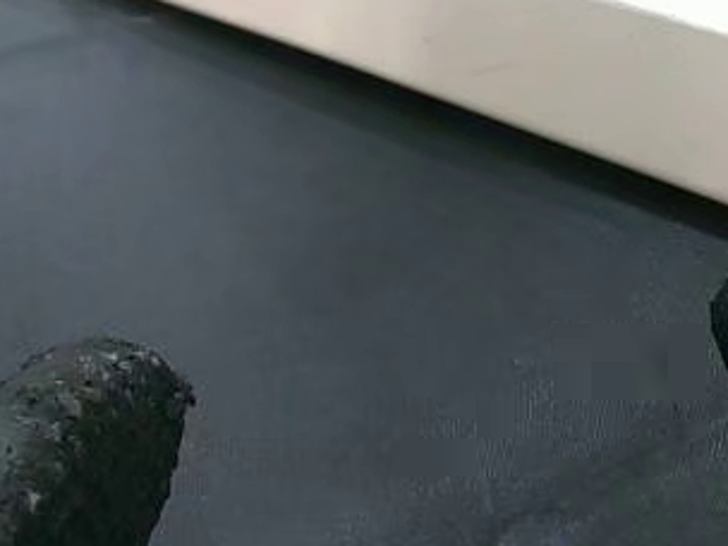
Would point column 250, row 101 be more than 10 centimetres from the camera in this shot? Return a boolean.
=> True
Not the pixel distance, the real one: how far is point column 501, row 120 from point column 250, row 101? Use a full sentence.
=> The segment joining point column 501, row 120 and point column 250, row 101 has a length of 6.9 centimetres.
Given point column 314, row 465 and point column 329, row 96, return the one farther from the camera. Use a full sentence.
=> Of point column 314, row 465 and point column 329, row 96, the camera is farther from point column 329, row 96.
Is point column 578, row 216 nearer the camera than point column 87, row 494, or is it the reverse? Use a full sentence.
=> In the depth comparison of point column 578, row 216 and point column 87, row 494, the closer one is point column 87, row 494.
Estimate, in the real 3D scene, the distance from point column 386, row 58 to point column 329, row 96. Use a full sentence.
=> The direct distance between point column 386, row 58 and point column 329, row 96 works out to 2.6 centimetres.
